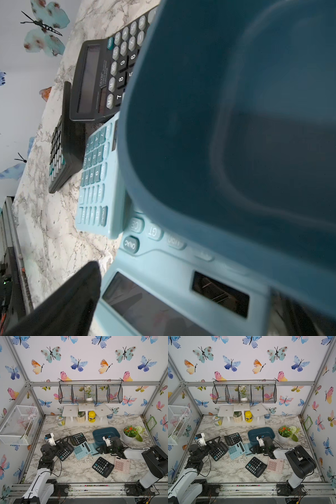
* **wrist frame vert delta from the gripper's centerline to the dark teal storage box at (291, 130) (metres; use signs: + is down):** -0.056
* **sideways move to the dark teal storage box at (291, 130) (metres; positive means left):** -0.063
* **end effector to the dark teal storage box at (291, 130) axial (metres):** 0.046
